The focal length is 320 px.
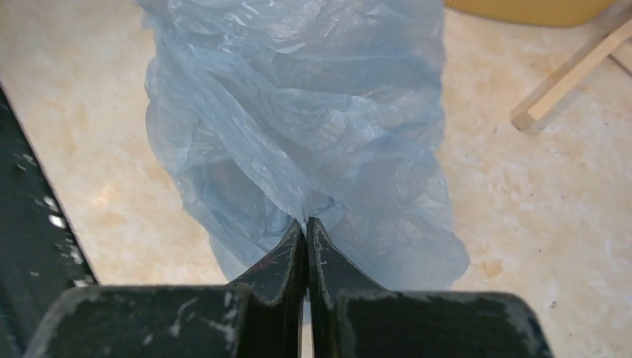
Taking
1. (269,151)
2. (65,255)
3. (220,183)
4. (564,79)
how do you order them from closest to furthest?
(269,151) < (220,183) < (65,255) < (564,79)

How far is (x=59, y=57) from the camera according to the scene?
11.62 inches

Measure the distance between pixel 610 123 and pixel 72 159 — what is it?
0.494 meters

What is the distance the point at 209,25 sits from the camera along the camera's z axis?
0.168 metres

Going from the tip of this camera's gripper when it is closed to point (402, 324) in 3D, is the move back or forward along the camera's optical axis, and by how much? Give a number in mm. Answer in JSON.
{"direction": "back", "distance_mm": 118}

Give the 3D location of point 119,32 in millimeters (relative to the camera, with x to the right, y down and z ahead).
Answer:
(-187, -142, 303)

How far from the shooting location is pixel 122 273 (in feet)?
0.840

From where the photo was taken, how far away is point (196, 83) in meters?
0.165

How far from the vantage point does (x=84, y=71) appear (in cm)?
29.3

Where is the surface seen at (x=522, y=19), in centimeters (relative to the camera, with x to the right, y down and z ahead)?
(20.4, -16.0, 31.5)

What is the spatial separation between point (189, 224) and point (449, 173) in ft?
0.749

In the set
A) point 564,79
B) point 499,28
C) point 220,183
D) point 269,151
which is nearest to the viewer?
point 269,151

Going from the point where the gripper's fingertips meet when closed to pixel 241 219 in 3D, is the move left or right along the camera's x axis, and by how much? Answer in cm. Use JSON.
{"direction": "left", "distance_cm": 3.5}

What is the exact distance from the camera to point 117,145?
0.279m

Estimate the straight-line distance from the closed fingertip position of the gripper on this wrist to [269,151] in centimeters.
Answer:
3.9

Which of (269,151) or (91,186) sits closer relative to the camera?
(269,151)

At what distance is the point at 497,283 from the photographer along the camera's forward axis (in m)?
0.267

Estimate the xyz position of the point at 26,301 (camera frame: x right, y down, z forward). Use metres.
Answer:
(-0.221, 0.092, 0.243)

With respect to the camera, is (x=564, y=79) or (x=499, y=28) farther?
(x=499, y=28)

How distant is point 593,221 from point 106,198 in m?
0.424

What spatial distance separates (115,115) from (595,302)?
0.443 m

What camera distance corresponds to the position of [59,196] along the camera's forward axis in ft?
0.874

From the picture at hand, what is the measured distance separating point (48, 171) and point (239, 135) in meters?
0.223

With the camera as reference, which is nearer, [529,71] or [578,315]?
[578,315]

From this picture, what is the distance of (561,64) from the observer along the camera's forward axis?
316mm

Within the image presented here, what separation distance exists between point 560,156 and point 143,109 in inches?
15.09

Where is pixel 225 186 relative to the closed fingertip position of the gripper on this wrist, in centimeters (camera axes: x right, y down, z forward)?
(-4.4, -1.8, 2.2)
